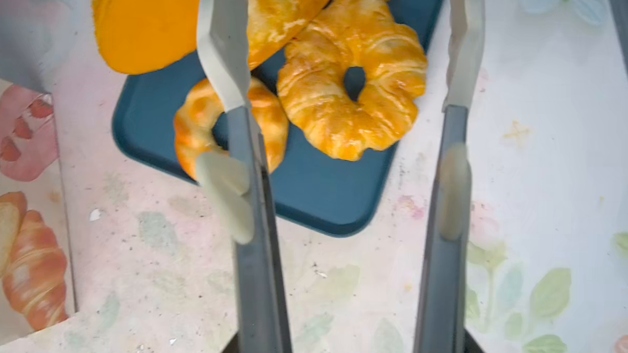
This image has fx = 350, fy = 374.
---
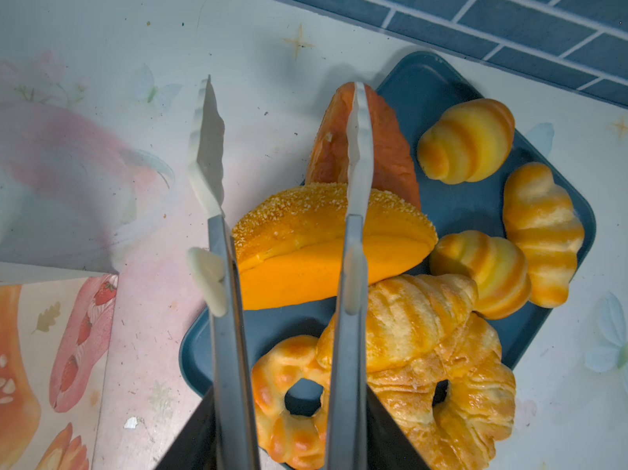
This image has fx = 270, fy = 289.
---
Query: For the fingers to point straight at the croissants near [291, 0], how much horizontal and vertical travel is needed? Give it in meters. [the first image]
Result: left: 0.04 m; up: 0.05 m
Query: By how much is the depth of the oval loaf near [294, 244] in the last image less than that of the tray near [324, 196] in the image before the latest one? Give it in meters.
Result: 0.18 m
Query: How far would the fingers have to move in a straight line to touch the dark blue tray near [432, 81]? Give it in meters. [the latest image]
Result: about 0.32 m
